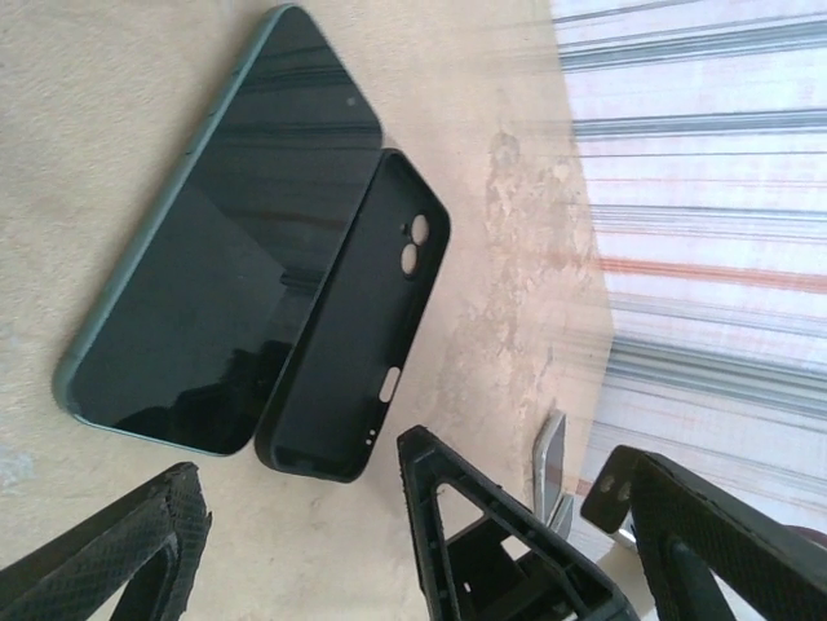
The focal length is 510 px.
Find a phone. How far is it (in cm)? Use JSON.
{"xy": [176, 359], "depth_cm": 15.1}
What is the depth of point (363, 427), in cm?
25.4
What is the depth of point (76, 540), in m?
0.07
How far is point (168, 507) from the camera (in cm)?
8.0
